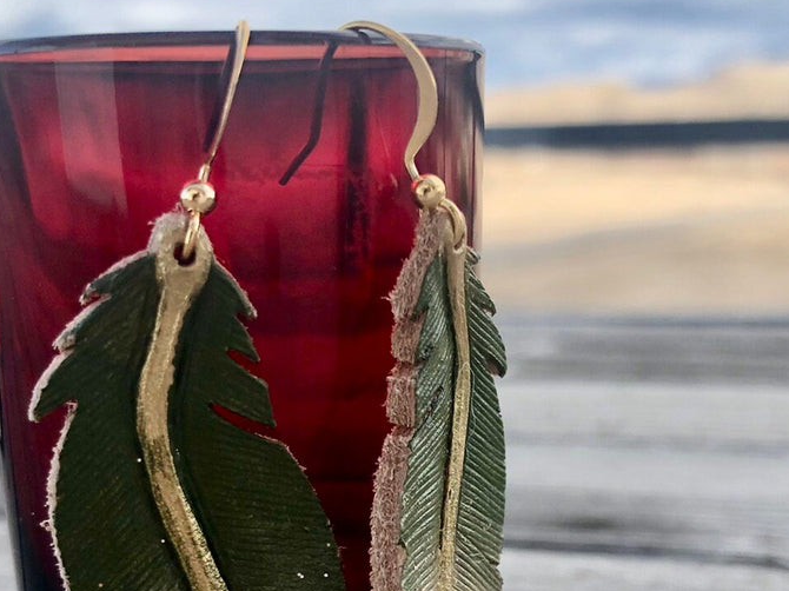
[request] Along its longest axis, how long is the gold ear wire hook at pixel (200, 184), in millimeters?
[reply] close to 24 mm
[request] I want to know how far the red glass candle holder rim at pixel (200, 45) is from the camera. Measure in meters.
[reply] Around 0.199 m.
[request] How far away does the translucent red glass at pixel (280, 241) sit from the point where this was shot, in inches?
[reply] That's 8.1 in.
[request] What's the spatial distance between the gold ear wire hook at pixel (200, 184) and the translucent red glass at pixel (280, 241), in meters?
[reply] That's roughly 0.012 m.
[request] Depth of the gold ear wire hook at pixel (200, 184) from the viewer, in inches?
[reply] That's 7.8 in.
